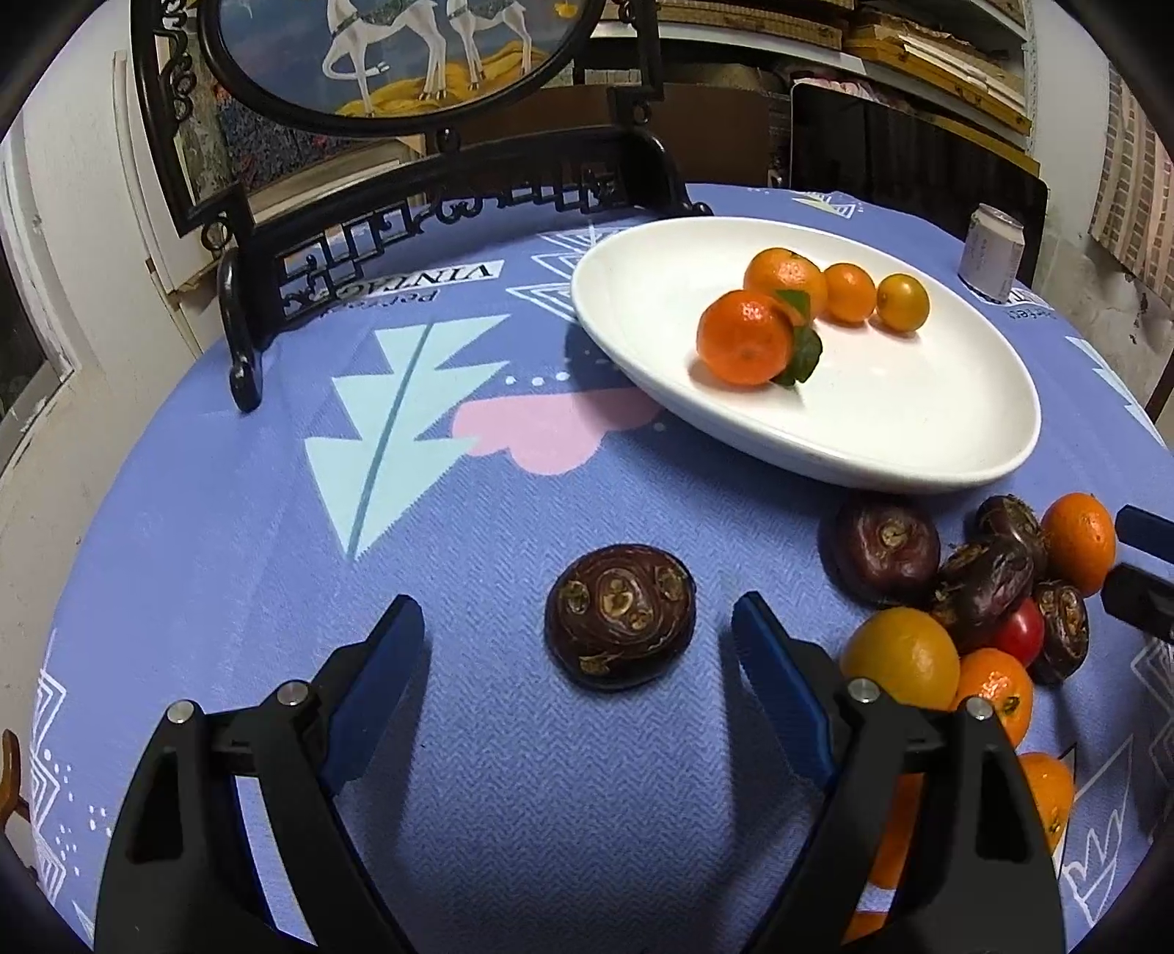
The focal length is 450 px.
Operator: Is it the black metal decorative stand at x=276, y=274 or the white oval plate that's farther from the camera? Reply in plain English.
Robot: The black metal decorative stand sits farther back.
